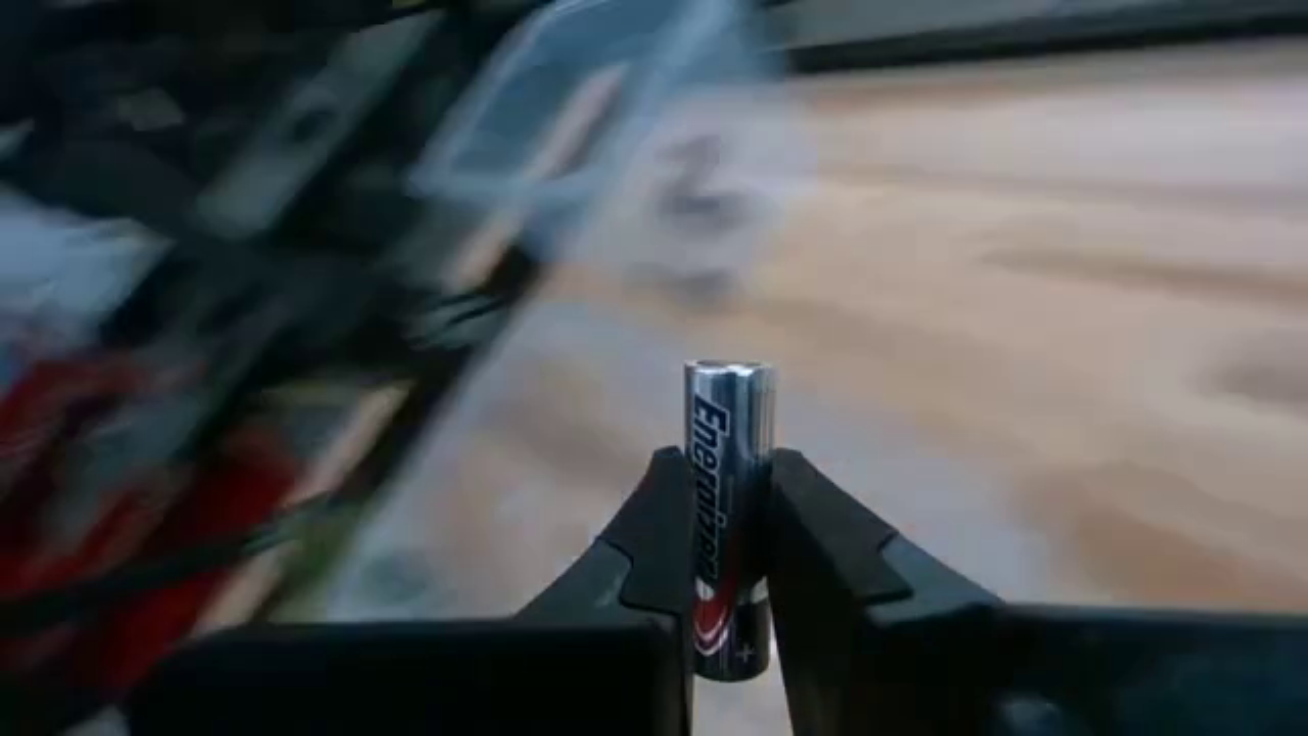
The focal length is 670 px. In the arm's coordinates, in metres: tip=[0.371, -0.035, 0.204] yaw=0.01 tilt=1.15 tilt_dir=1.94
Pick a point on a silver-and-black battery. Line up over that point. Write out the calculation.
Silver-and-black battery: at (730, 438)
Where the gripper would land: (730, 482)
Error right in the picture ≈ 0.009 m
Error up in the picture ≈ 0.000 m
Picture right, in the arm's axes = (cos(yaw), sin(yaw)) = (cos(0.01), sin(0.01)) = (1.000, 0.010)
Picture up, in the arm's axes = (-sin(yaw), cos(yaw)) = (-0.010, 1.000)
Move = error right × picture right + error up × picture up = 0.009 × (1.000, 0.010) + 0.000 × (-0.010, 1.000) = (0.009, 0.000) m
Goal = tip + move = (0.371, -0.035) + (0.009, 0.000) = (0.380, -0.035) m
Distance to move = √(0.009² + 0.000²) = 0.009 m
Lined up already (within 0.02 m)? 0.009 < 0.02, so yes
